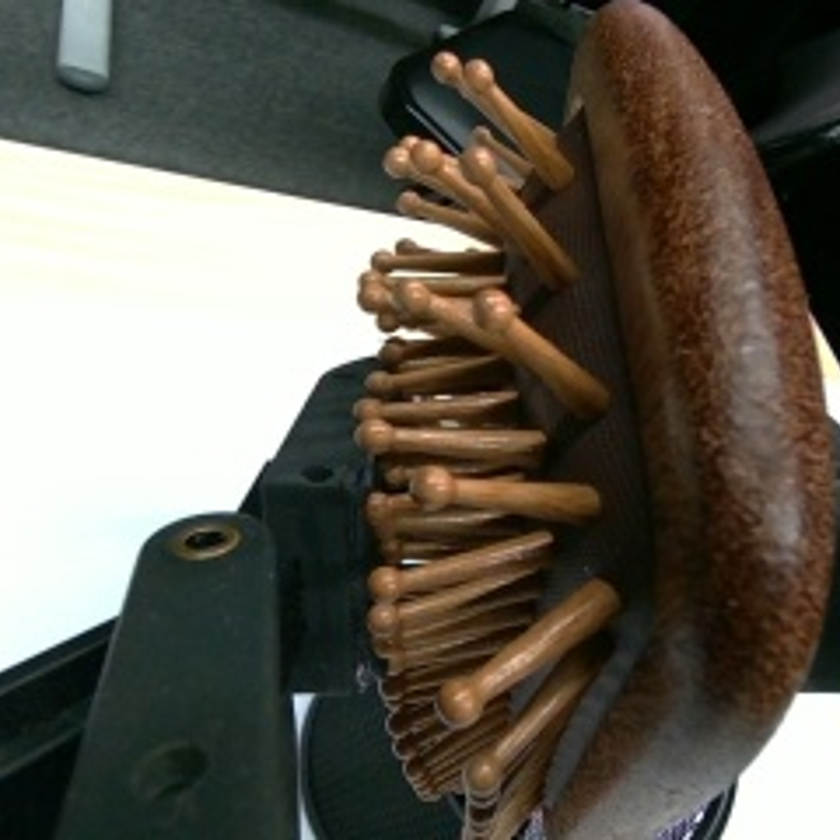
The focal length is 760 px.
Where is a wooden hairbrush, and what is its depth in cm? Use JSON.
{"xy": [596, 428], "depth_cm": 7.6}
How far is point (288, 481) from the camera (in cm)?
8.2
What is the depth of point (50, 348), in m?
0.26
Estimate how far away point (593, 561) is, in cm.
7.5
